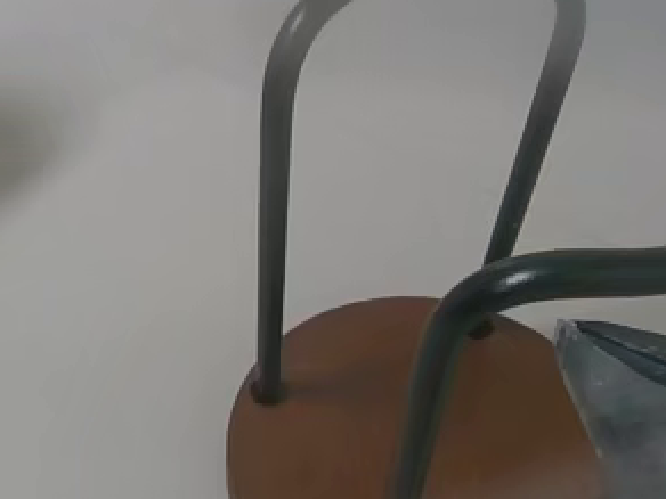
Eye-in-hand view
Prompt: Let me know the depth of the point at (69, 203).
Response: approx. 30.3 centimeters

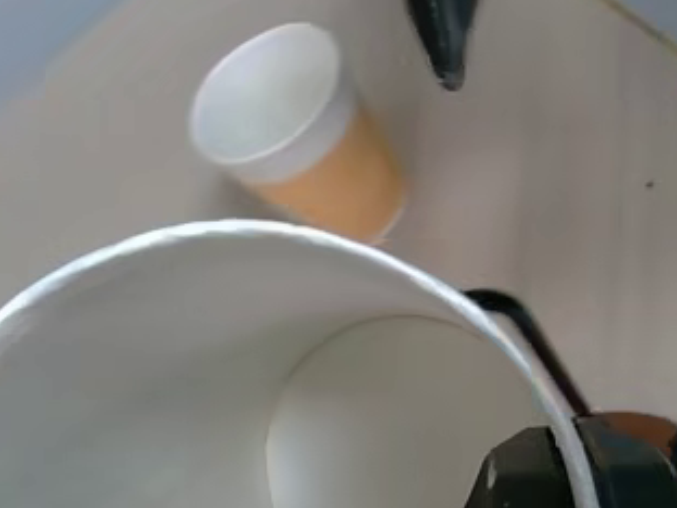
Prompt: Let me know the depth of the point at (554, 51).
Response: approx. 40.2 centimeters

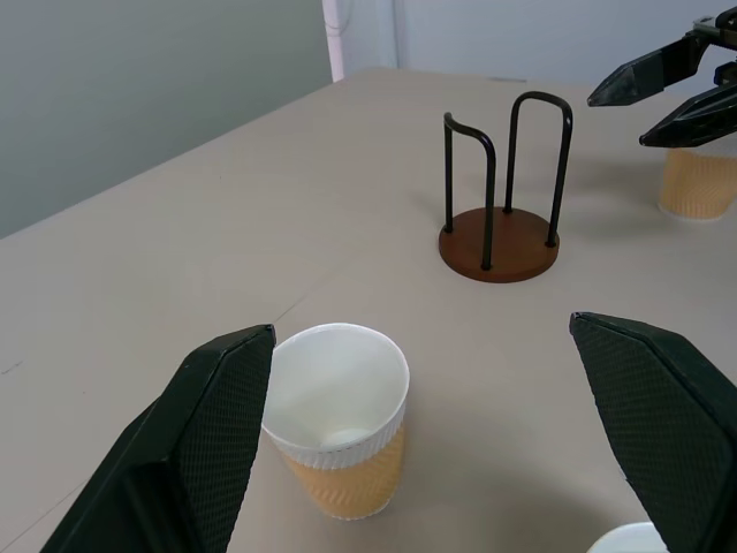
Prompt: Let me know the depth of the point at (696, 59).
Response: approx. 29.6 centimeters

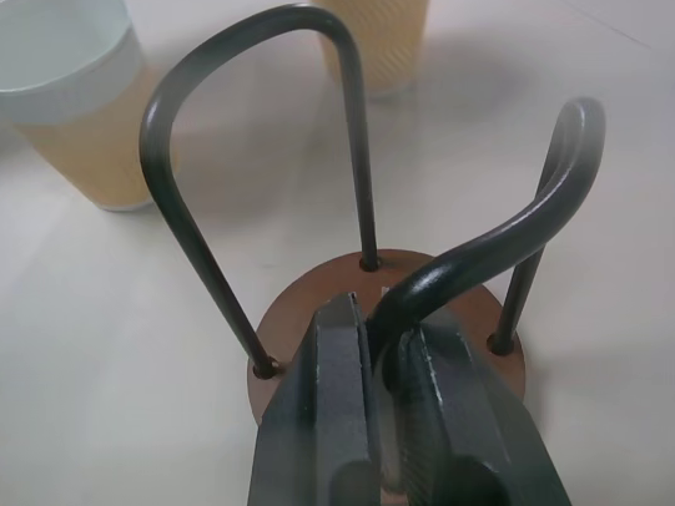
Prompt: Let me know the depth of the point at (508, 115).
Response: approx. 27.6 centimeters

